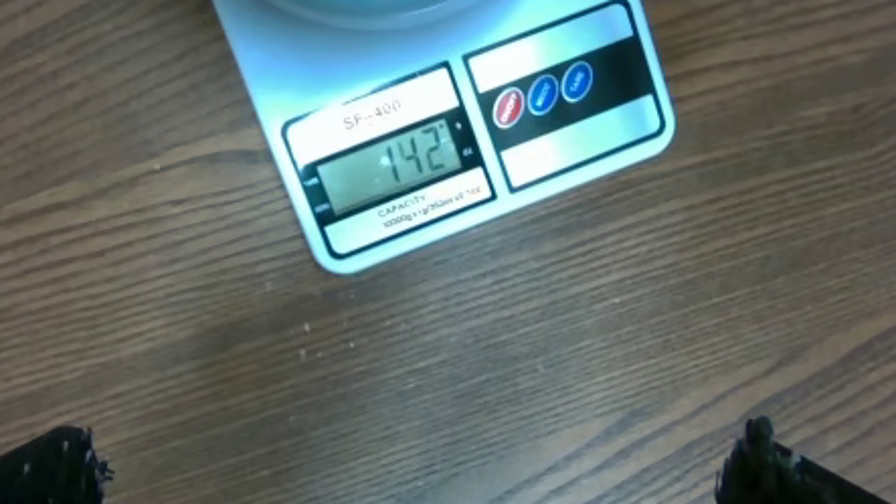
Operator question: how far should I jog the arm left/right and up/down to center on the scale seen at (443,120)? Answer: You'd go 1 centimeter to the right and 0 centimeters up.
The scale — depth? Answer: Roughly 25 centimeters.
